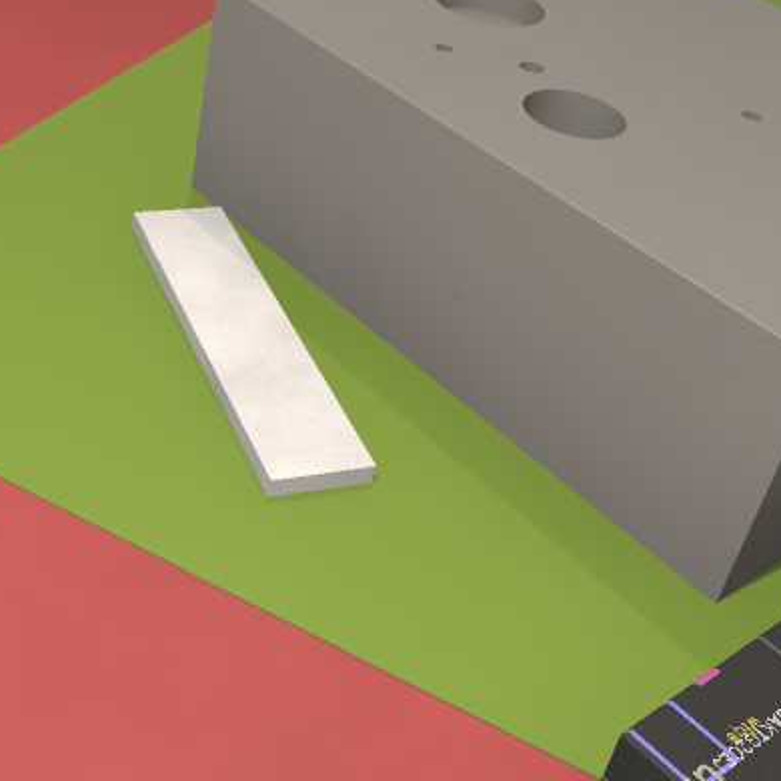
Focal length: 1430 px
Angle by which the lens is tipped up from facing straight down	53 degrees
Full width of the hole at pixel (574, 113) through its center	2.7 cm
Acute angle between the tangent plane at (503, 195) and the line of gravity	0 degrees
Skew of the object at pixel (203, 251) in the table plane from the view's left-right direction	66 degrees
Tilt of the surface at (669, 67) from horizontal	0 degrees
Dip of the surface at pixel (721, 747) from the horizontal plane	0 degrees
